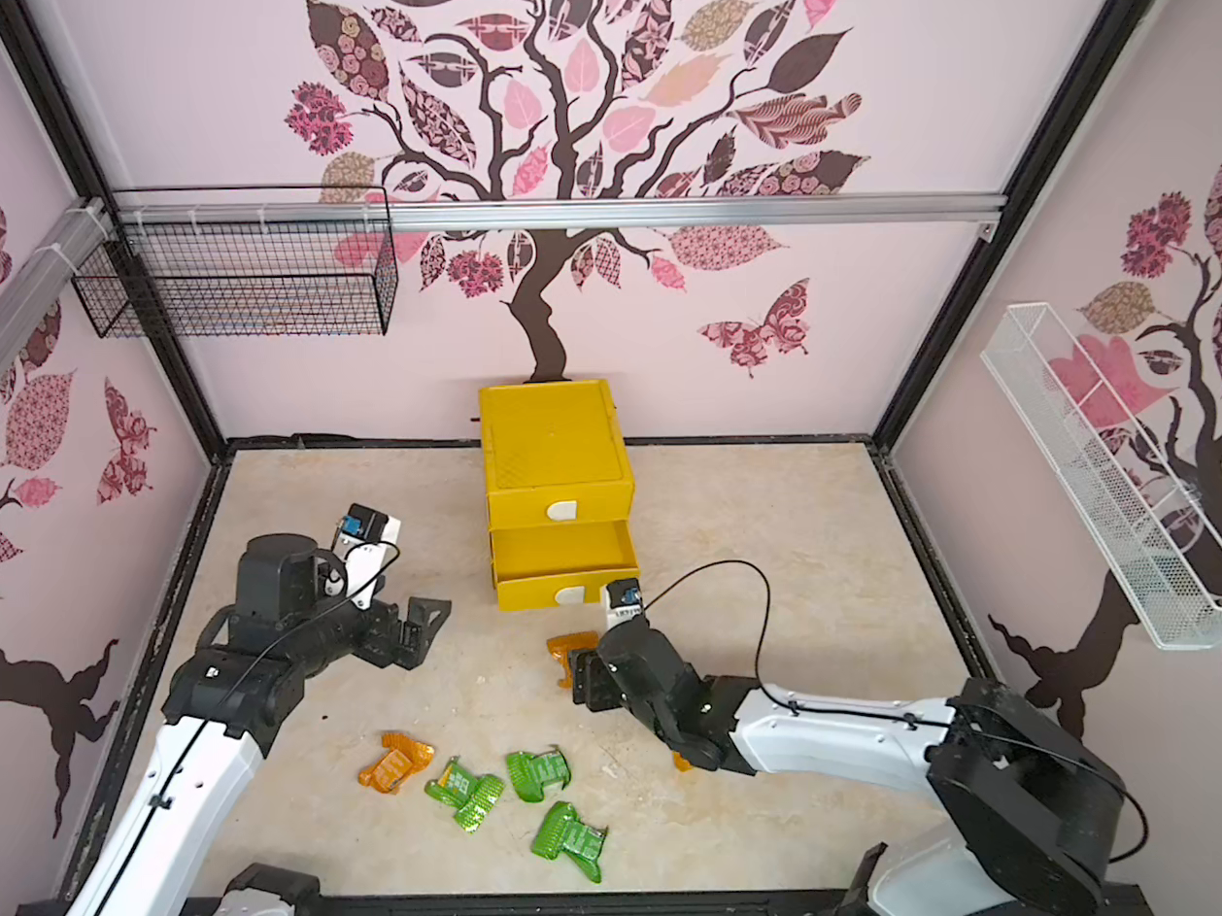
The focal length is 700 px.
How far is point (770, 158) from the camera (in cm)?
91.6
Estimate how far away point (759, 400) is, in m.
1.205
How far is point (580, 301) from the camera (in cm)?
108.3
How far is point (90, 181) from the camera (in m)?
0.880
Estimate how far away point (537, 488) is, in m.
0.879
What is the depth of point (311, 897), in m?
0.674
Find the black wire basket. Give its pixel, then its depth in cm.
(167, 263), 107.0 cm
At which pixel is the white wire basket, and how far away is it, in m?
(1149, 539), 0.762 m
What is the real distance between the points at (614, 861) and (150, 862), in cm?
53.6
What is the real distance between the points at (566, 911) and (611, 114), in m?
0.946
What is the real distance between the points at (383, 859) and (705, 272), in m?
0.902
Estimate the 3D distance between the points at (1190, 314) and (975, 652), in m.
0.515
